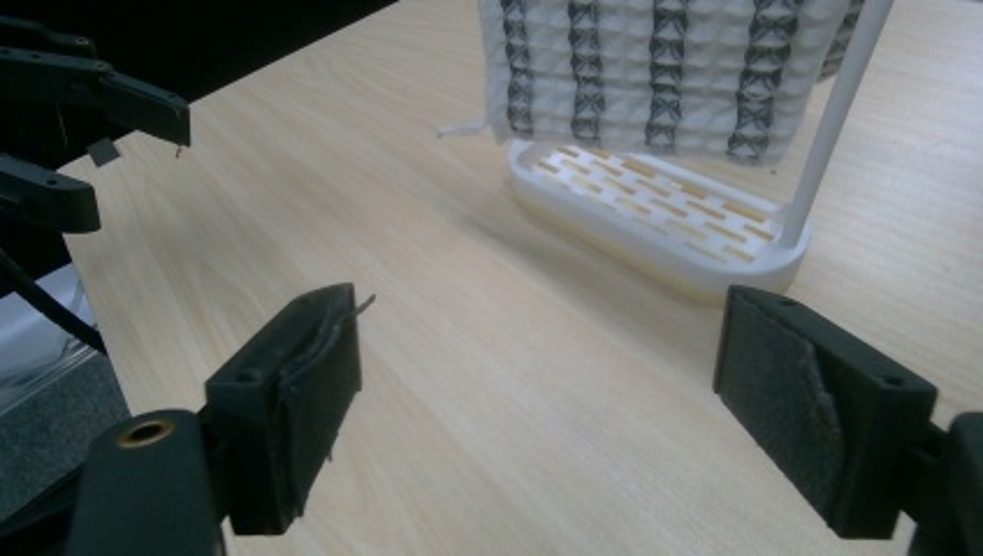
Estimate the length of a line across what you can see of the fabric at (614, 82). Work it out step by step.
True span ~ 13.4 cm
Opposite edges: (488, 82), (814, 82)
Span in the image = 814 - 488 = 326 px
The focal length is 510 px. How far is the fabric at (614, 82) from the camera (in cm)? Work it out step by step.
Depth = focal length * true span / span in the image = 510 * 13.4 / 326 = 21.0 cm
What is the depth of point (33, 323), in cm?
105.5
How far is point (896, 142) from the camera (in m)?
0.286
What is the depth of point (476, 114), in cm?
38.0
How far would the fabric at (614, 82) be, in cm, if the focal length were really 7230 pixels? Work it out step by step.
Depth = focal length * true span / span in the image = 7230 * 13.4 / 326 = 297.2 cm
